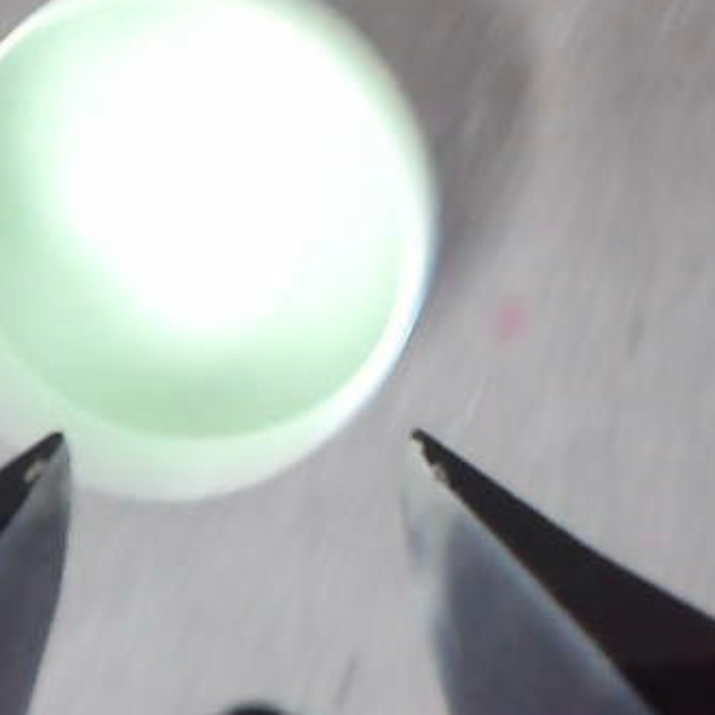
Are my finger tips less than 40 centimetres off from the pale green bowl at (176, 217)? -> Yes
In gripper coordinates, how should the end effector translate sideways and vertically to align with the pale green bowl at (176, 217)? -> Left by 2.0 centimetres, down by 2.8 centimetres
